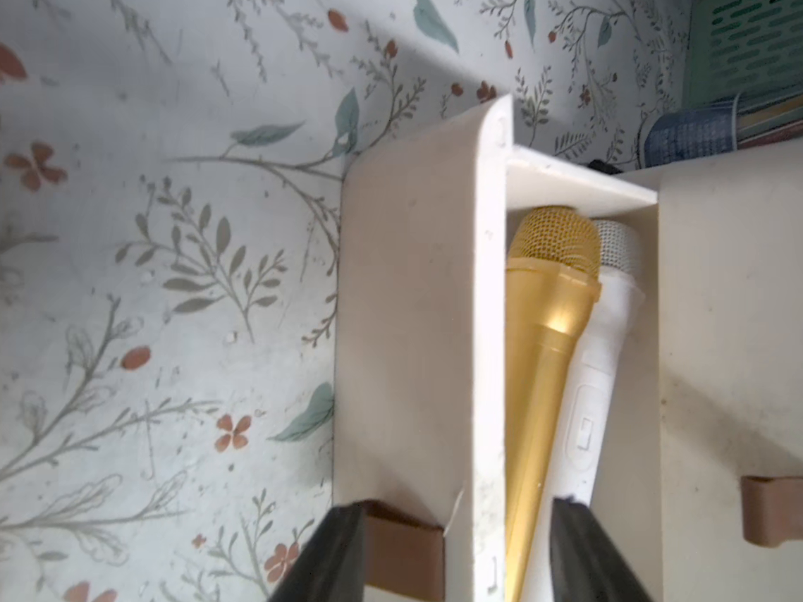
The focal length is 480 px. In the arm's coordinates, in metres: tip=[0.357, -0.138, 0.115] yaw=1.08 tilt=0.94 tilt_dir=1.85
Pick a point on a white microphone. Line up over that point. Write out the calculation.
White microphone: at (596, 363)
Spot straight below the gripper: (255, 442)
Offset right in the image ≈ 0.150 m
Offset up in the image ≈ 0.020 m
Image right, in the arm's axes = (cos(yaw), sin(yaw)) = (cos(1.08), sin(1.08)) = (0.471, 0.882)
Image up, in the arm's axes = (-sin(yaw), cos(yaw)) = (-0.882, 0.471)
Move = offset right × image right + offset up × image up = 0.150 × (0.471, 0.882) + 0.020 × (-0.882, 0.471) = (0.053, 0.142) m
Goal = tip + move = (0.357, -0.138) + (0.053, 0.142) = (0.410, 0.004) m
Length of the move = √(0.053² + 0.142²) = 0.152 m
Lined up before moving (within 0.02 m)? 0.152 ≥ 0.02, so no
